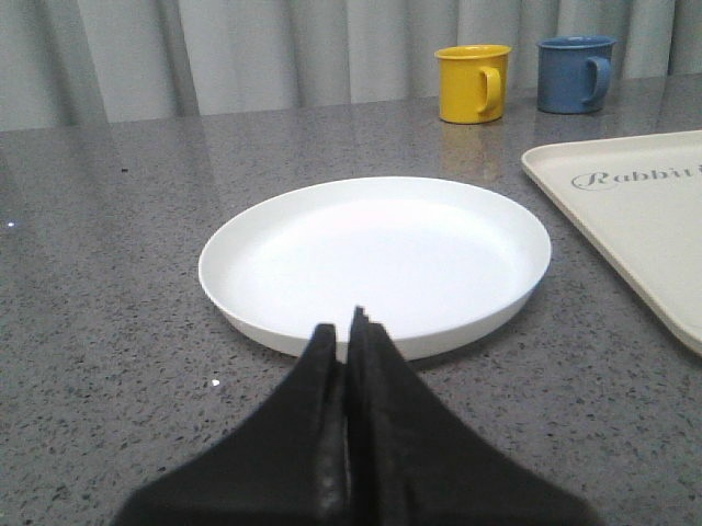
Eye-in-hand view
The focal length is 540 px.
excess range of the blue mug at pixel x=575, y=73 relative to the surface at x=106, y=435: 13.2 inches
estimated depth of the yellow mug at pixel x=474, y=82: 21.1 inches
the surface at x=647, y=483 distance to camera: 6.5 inches
the surface at x=166, y=471 → the blue mug at pixel x=575, y=73 length: 20.3 inches
nearest pick (the surface at x=176, y=124, the surface at x=236, y=330): The surface at x=236, y=330
the surface at x=422, y=335 depth estimate: 8.4 inches
